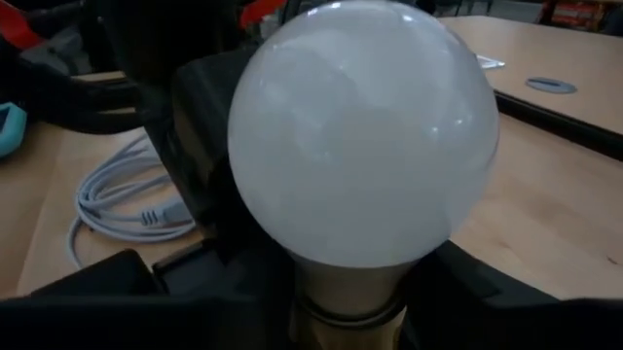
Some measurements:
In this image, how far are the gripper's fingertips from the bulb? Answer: Approximately 2.3 in.
